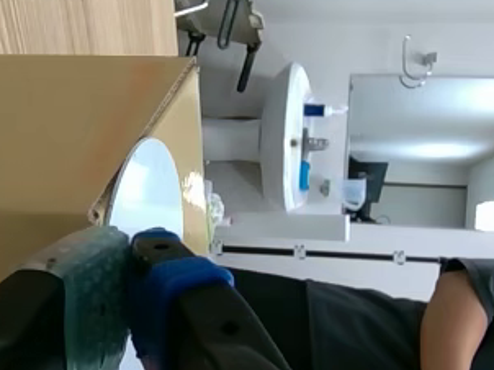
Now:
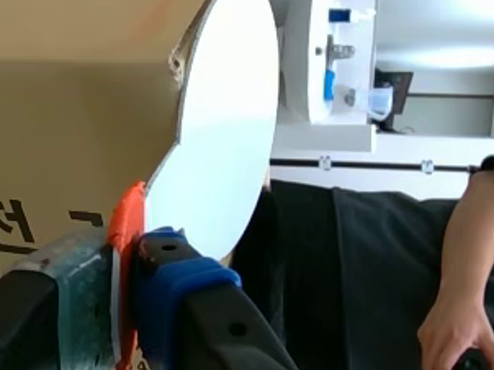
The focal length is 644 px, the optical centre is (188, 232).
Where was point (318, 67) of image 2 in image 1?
[293, 159]
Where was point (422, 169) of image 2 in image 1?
[394, 259]
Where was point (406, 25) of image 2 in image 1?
[379, 118]
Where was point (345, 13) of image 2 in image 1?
[320, 108]
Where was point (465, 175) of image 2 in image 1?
[436, 270]
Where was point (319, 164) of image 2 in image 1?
[294, 253]
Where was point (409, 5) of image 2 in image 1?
[381, 101]
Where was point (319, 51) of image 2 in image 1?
[295, 143]
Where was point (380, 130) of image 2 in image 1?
[355, 219]
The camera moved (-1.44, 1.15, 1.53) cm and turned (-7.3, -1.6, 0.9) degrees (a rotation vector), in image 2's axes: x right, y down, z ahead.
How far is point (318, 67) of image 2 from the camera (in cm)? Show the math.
Match in image 1: (293, 159)
Lens distortion: small
With the camera's turn undone = (293, 159) rotated by (7.3, 1.6, -0.9) degrees = (312, 72)
Parallax in x = 312 - 318 = -6 px, too small to triangulate
Depth ≈ 219.7 cm
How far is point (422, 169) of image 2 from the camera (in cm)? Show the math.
Match in image 1: (394, 259)
Lens distortion: small
With the camera's turn undone = (394, 259) rotated by (7.3, 1.6, -0.9) degrees = (414, 173)
Parallax in x = 414 - 422 = -8 px, too small to triangulate
Depth ≈ 178.9 cm
